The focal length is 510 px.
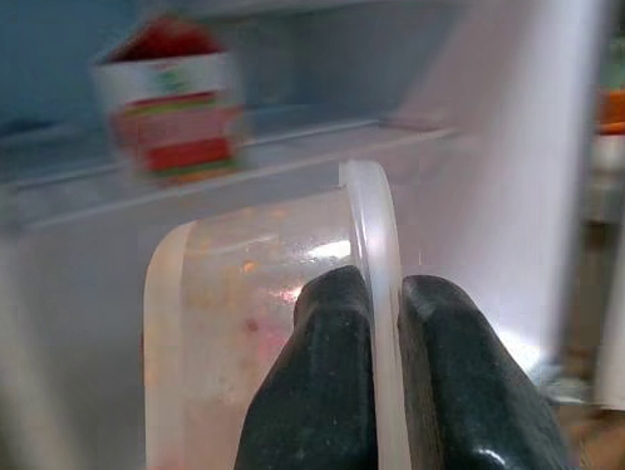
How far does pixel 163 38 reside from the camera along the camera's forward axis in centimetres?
28.2

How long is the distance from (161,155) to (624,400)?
0.379 metres

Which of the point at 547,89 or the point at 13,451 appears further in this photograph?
the point at 547,89

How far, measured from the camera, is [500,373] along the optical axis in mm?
63

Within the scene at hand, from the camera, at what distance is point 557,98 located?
1.144 feet

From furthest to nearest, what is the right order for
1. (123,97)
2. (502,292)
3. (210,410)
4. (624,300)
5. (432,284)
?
(502,292) > (624,300) > (123,97) > (210,410) > (432,284)

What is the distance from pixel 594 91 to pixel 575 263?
0.415 ft

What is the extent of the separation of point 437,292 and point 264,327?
50mm

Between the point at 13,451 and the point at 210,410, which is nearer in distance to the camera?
the point at 210,410

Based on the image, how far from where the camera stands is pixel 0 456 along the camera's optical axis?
0.195 meters

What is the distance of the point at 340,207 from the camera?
0.123 metres

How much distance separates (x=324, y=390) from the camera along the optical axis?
6.3cm

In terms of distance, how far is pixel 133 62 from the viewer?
0.279 m

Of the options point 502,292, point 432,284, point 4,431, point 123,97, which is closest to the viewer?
point 432,284

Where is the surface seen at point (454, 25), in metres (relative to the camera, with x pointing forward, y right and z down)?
(0.397, 0.112, -0.164)

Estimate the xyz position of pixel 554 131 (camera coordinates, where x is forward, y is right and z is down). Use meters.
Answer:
(0.358, 0.173, -0.074)

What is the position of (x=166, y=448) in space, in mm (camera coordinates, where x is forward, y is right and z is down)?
(118, -33, 49)

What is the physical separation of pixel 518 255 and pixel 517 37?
0.553ft

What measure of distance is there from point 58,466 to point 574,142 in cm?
36.0

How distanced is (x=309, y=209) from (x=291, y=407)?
0.068 metres

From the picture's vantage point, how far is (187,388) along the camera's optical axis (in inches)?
4.68

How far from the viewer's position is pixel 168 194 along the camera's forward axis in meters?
0.303
